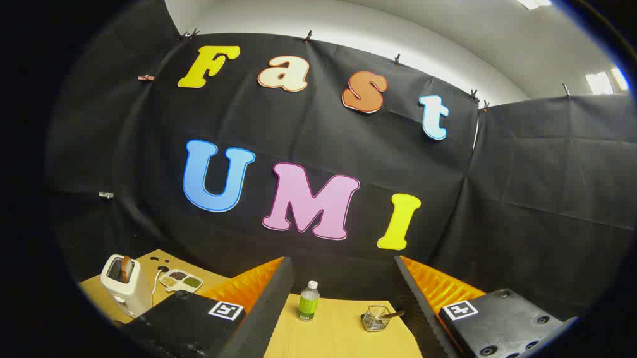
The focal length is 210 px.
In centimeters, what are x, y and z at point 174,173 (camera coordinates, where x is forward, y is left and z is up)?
(79.3, 67.3, 2.6)

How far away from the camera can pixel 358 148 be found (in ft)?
2.70

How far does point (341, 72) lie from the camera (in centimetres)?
83.0

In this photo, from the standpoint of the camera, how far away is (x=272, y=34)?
0.82 m

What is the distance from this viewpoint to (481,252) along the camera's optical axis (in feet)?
2.24

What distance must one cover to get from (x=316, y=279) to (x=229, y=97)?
0.99 m

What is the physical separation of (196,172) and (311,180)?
0.51 metres

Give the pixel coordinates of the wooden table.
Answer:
(342, 347)

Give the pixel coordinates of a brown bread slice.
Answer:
(126, 268)

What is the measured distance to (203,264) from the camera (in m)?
0.79

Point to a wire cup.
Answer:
[375,318]

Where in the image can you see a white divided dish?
[182, 281]

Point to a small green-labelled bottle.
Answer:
(308, 300)

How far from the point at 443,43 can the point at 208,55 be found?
1.56 metres

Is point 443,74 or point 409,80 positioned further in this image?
point 443,74

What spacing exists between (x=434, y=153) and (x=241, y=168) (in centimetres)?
85.6

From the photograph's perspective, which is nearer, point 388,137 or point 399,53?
point 388,137

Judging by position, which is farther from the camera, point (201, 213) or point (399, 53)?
point (399, 53)

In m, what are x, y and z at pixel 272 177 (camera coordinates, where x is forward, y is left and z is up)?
(0.804, 0.181, 0.006)

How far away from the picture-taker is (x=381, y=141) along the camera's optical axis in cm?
83.5

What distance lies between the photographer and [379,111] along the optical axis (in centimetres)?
84.0

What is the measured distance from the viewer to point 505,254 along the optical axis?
1.818 ft
